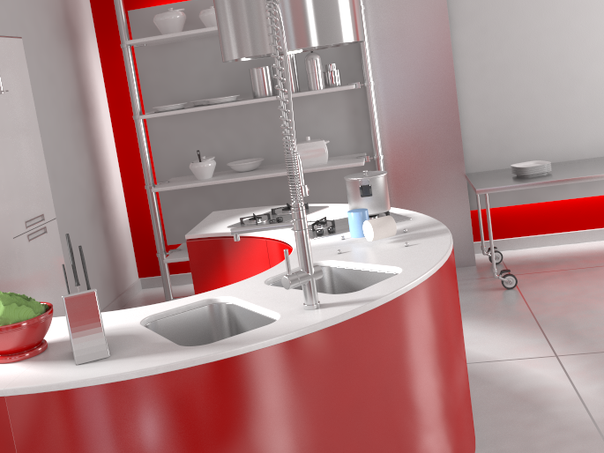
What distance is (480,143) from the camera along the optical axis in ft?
18.5

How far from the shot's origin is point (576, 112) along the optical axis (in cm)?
553

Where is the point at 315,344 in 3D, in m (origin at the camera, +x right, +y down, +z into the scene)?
(0.04, 0.32, 2.13)

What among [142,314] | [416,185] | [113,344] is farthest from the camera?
[416,185]

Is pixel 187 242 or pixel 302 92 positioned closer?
pixel 187 242

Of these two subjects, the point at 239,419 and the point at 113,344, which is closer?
the point at 239,419

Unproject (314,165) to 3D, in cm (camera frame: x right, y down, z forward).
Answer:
(8, -42, 538)

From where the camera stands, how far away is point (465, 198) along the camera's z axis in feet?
18.6

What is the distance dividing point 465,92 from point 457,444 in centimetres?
343

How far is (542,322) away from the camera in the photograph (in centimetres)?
444

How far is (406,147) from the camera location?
5.63 m

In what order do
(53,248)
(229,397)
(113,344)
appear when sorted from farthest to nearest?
1. (53,248)
2. (113,344)
3. (229,397)

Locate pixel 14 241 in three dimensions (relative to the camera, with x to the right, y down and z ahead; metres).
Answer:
(-1.66, 0.08, 4.48)

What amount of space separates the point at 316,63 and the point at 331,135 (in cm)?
73

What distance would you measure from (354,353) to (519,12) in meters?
3.95

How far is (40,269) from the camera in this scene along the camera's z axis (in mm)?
4756

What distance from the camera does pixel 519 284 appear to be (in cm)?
518

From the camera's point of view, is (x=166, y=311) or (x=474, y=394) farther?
(x=474, y=394)

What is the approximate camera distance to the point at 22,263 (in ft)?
14.9

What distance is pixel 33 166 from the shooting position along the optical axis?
4.80m

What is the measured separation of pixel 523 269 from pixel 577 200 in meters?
0.85

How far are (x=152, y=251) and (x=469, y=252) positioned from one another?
253cm

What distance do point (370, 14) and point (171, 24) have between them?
4.58 feet
